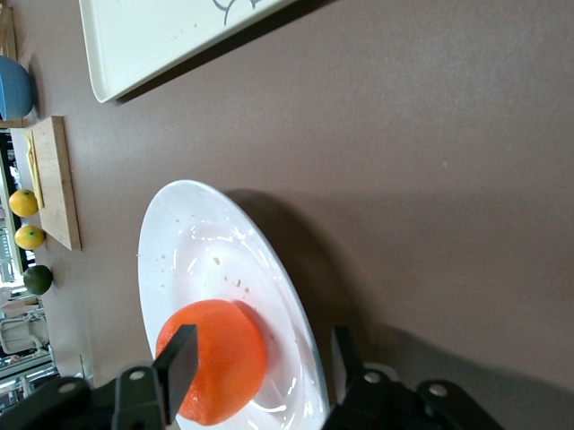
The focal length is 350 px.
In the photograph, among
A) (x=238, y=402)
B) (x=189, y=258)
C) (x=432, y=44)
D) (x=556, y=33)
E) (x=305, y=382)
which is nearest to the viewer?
(x=556, y=33)

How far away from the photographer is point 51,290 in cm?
101.3

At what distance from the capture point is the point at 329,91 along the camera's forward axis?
17.2cm

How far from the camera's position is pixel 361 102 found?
16.0 cm

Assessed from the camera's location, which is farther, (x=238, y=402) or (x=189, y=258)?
(x=189, y=258)

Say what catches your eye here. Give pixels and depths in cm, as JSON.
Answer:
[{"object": "orange", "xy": [215, 362], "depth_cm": 19.1}]

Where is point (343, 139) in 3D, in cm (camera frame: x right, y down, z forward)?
(2.7, -3.8, 17.0)

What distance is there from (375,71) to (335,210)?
6.8cm

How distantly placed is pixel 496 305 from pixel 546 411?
0.039 m

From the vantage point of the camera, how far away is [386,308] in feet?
0.545

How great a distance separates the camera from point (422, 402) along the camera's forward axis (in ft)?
0.339

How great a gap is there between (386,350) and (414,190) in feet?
0.264

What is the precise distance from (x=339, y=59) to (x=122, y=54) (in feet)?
0.918

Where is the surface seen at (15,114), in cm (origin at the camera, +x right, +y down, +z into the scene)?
(-57.5, -21.5, 72.3)

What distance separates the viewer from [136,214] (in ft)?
1.284

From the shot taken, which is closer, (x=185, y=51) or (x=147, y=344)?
(x=185, y=51)

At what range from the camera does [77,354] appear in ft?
2.762

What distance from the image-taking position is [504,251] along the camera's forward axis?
0.125 meters
